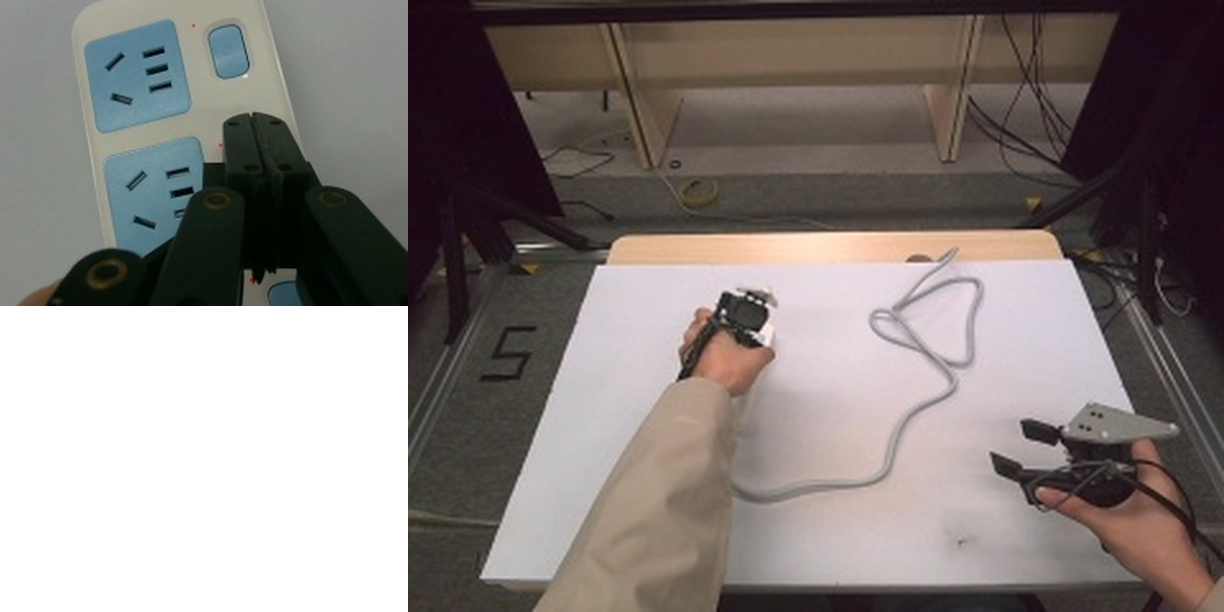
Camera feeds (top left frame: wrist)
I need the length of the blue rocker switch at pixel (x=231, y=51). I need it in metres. 0.018 m
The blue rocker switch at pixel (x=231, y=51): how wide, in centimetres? 1.2 cm
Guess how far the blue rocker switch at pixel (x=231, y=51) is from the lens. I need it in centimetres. 12.0 cm
